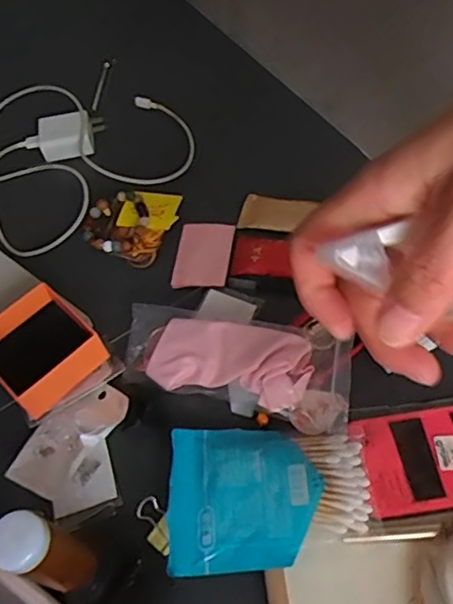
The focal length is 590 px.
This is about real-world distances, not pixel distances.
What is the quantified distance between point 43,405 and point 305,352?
20.6cm

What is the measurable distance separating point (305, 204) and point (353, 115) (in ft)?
3.959

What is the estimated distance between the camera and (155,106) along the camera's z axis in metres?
0.683

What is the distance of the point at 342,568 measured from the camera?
1.321 feet

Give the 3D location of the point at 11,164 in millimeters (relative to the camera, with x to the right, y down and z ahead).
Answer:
(-229, -146, 632)

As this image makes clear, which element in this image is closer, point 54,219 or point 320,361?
point 320,361

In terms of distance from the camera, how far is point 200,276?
54.4 cm

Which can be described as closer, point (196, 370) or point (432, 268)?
point (432, 268)

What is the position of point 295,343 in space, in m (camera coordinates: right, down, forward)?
(0.054, 0.033, 0.469)

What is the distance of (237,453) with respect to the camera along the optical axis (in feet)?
1.440

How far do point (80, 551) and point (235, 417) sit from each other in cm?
15.0

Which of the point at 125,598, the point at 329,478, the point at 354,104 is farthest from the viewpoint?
the point at 354,104

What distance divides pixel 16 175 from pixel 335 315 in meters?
0.489

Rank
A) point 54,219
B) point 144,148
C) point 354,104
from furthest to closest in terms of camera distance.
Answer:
point 354,104, point 144,148, point 54,219

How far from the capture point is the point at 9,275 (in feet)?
1.781

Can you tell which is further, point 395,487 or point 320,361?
point 320,361

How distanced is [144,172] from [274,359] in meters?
0.342

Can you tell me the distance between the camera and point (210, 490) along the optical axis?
426mm

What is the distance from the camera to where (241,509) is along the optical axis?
415 millimetres

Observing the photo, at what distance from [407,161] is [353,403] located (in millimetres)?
292

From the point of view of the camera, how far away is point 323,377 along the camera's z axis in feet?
1.568

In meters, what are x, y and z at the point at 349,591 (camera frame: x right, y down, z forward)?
(0.081, 0.189, 0.399)

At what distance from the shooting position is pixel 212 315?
520 mm
